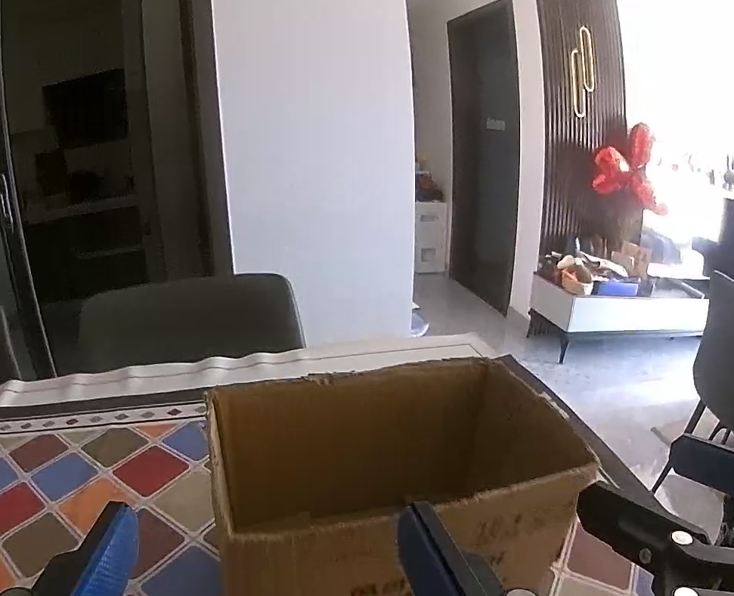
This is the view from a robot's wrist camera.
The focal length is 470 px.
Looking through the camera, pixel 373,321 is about 161.1 cm away.
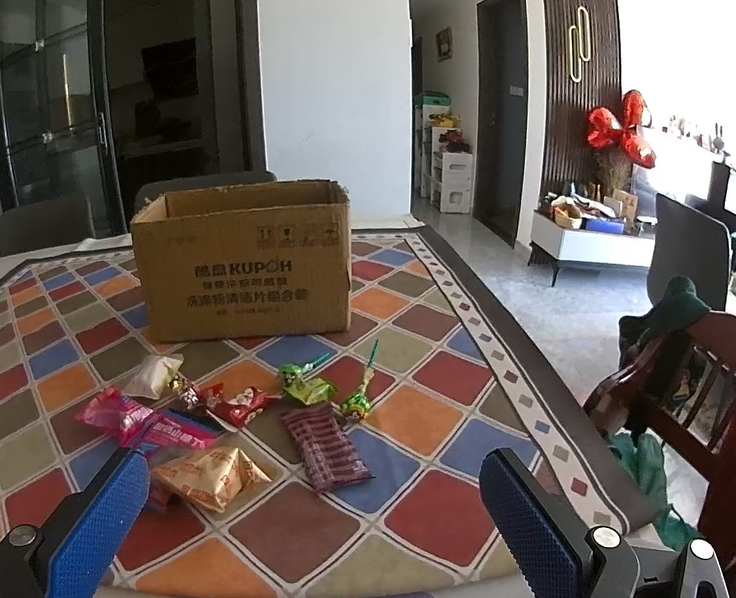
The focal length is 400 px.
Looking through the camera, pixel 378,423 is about 33.4 cm away.
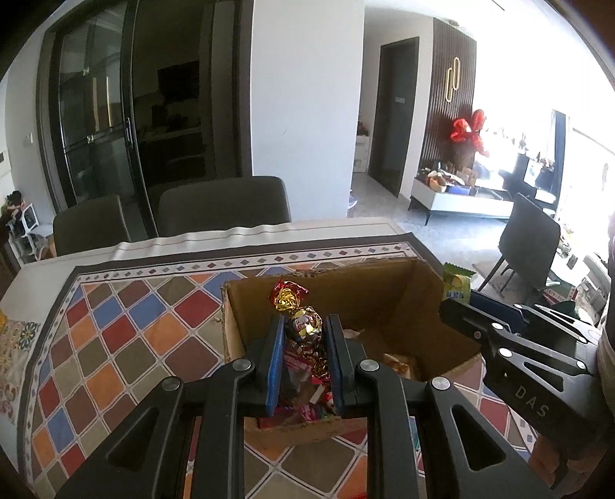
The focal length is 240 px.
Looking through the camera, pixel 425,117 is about 185.7 cm away.
